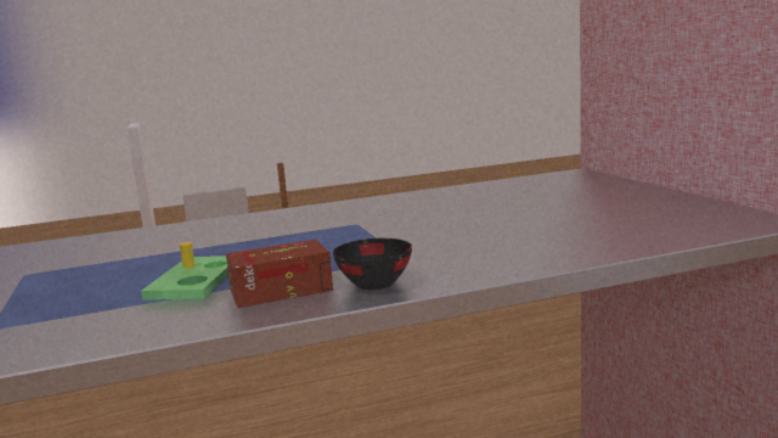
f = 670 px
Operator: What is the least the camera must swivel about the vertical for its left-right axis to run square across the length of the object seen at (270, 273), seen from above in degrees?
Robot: 71°.
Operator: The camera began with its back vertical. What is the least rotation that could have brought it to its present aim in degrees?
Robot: 14°.
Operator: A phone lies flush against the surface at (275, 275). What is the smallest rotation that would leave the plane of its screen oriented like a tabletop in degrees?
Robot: 90°.
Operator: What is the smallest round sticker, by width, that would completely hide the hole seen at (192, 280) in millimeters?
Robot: 37 mm.
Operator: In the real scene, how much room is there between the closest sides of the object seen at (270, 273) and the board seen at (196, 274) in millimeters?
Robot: 24 mm.
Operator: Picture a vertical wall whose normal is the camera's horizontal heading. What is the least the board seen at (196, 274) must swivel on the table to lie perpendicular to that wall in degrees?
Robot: 8°.
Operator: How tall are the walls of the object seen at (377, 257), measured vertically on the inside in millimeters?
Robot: 41 mm.
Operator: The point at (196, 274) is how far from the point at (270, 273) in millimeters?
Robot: 143 mm.
